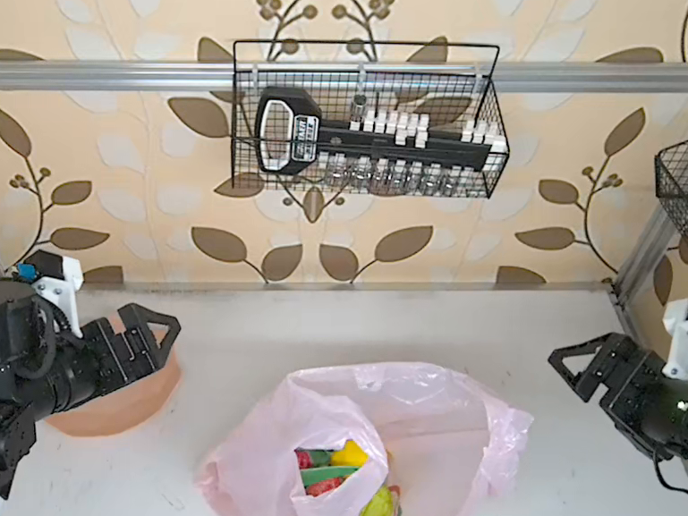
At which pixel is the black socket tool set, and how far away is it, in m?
(443, 160), 0.866 m
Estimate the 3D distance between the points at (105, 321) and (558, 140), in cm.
79.7
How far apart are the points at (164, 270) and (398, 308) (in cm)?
44.6
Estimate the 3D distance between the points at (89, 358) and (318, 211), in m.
0.640
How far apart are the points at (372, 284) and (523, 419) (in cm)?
61.0
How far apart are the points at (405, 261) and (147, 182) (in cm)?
48.4
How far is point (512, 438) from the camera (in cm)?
68.0
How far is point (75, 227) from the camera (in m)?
1.169
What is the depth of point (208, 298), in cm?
121.5
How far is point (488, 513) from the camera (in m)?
0.937
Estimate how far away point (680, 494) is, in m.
0.551
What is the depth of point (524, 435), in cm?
67.5
